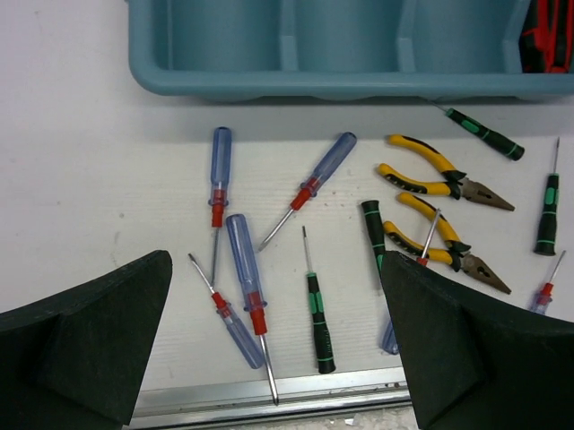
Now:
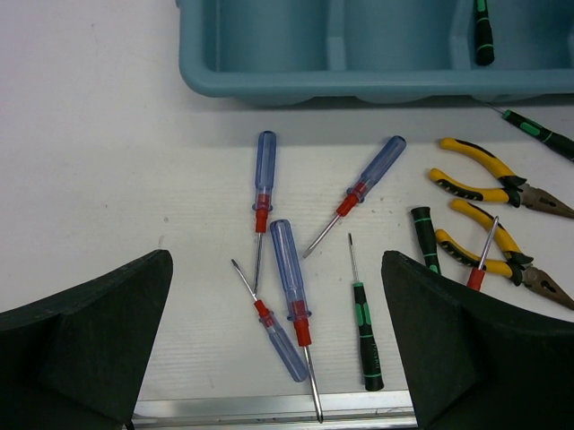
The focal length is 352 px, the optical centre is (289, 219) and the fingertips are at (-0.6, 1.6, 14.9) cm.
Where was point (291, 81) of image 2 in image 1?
[241, 82]
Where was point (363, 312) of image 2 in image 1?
[316, 301]
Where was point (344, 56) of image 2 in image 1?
[296, 55]
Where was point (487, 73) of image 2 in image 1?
[427, 77]
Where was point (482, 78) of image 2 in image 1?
[422, 81]
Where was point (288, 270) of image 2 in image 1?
[244, 263]
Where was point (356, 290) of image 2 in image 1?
[310, 280]
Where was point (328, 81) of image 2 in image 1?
[281, 81]
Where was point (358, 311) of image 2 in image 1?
[311, 300]
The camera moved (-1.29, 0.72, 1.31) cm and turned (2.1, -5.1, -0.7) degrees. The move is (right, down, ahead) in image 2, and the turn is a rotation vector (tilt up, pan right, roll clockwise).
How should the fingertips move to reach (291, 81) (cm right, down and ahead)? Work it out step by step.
Same point in image 1: (241, 82)
Lens distortion: small
Corrected for the turn = (241, 82) rotated by (-2.1, 5.1, 0.7) degrees = (275, 97)
Parallax in x = 275 − 291 = -16 px
Pixels from centre = 275 − 289 = -14 px
Depth = (focal length × move right − pixels from centre × move ahead) / parallax = (352 × (-1.29) − (-14) × 1.31) / (-16) = (-454.08 − (-18.34)) / (-16) = -435.74 / (-16) = 27.2 cm
Right of the camera = (x − centre x) × depth / focal length = (291 − 289) × 27.2 / 352 = 0.2 cm
Down from the camera = (y − centre y) × depth / focal length = (81 − 219) × 27.2 / 352 = -10.7 cm
From the fingertips = (right, down, depth) − fingertips = (0.2, -10.7, 27.2) − (-0.6, 1.6, 14.9) = (0.8, -12.3, 12.3) cm
Between the fingers? no
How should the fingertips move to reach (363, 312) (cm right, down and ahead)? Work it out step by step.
Same point in image 1: (316, 301)
Lens distortion: small
Corrected for the turn = (316, 301) rotated by (-2.1, 5.1, 0.7) degrees = (347, 316)
Parallax in x = 347 − 363 = -16 px
Pixels from centre = 347 − 289 = 58 px
Depth = (focal length × move right − pixels from centre × move ahead) / parallax = (352 × (-1.29) − 58 × 1.31) / (-16) = (-454.08 − 75.98) / (-16) = -530.06 / (-16) = 33.1 cm
Right of the camera = (x − centre x) × depth / focal length = (363 − 289) × 33.1 / 352 = 7.0 cm
Down from the camera = (y − centre y) × depth / focal length = (312 − 219) × 33.1 / 352 = 8.7 cm
From the fingertips = (right, down, depth) − fingertips = (7.0, 8.7, 33.1) − (-0.6, 1.6, 14.9) = (7.6, 7.1, 18.2) cm
Between the fingers? no
